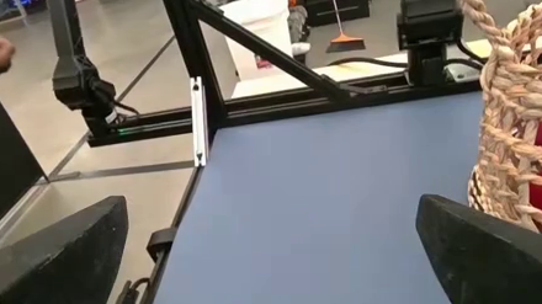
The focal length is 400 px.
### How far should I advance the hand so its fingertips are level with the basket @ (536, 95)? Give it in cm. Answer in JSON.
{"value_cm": 14.2}

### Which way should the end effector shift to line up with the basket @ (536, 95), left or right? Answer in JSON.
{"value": "right"}

